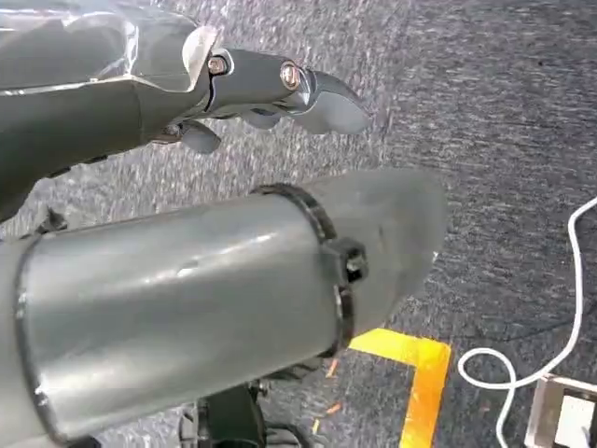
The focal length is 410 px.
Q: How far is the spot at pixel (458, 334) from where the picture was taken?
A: 25.2 inches
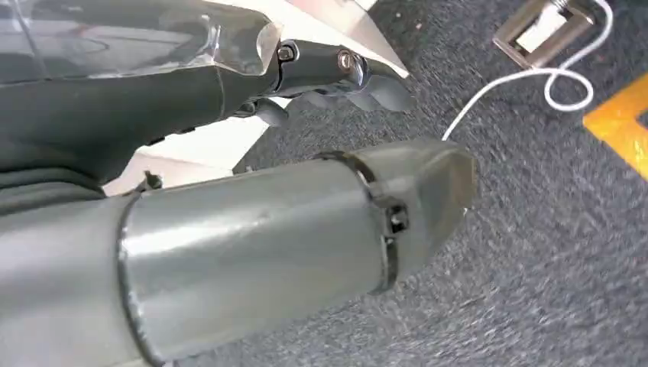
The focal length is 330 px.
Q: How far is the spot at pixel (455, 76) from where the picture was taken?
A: 27.6 inches
